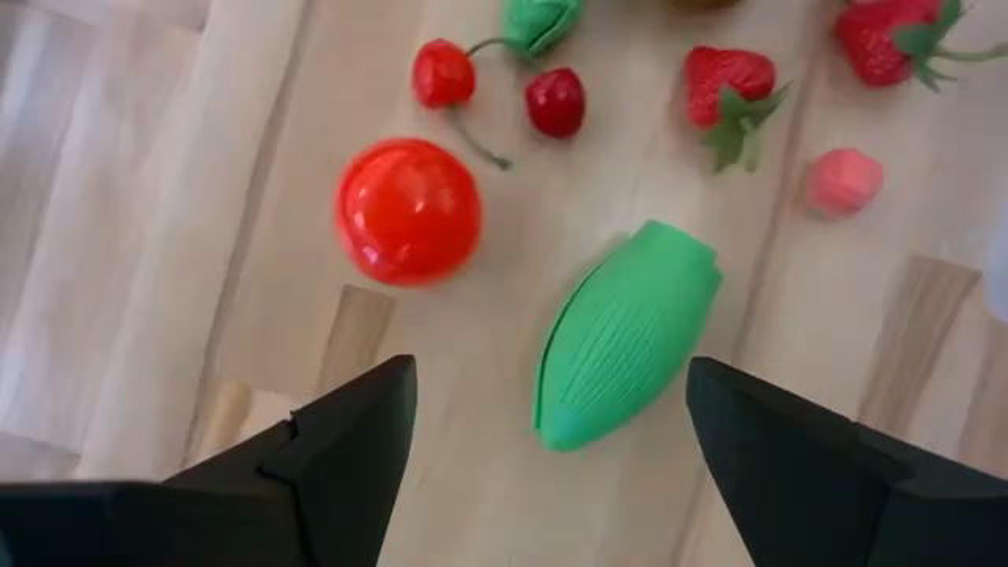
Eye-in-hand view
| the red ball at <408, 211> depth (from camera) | 17.4 cm. |
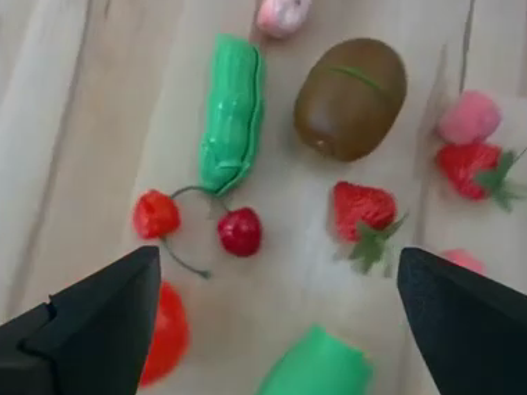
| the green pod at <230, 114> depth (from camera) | 23.6 cm. |
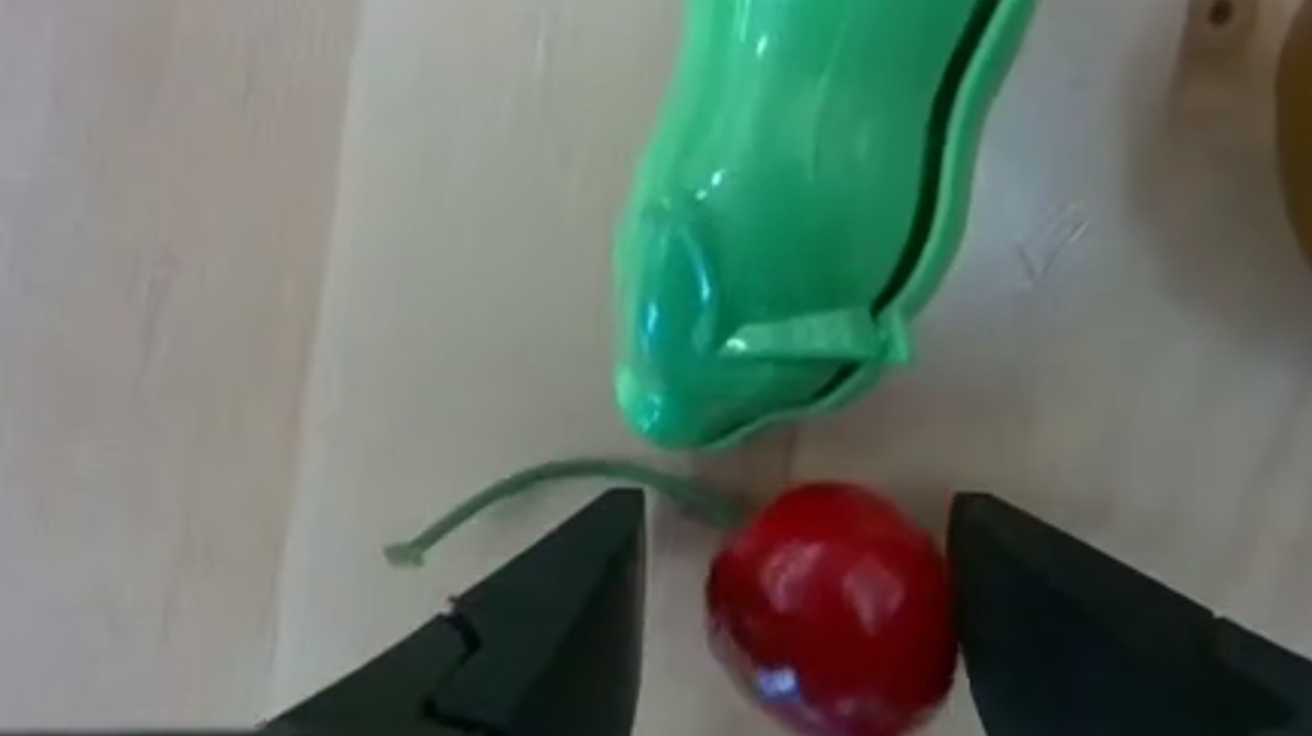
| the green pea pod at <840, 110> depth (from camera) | 8.3 cm. |
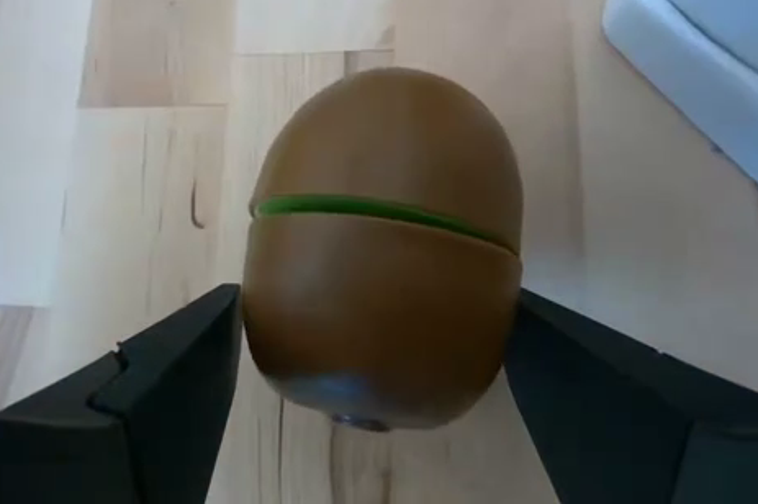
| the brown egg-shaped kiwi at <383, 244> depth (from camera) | 8.2 cm. |
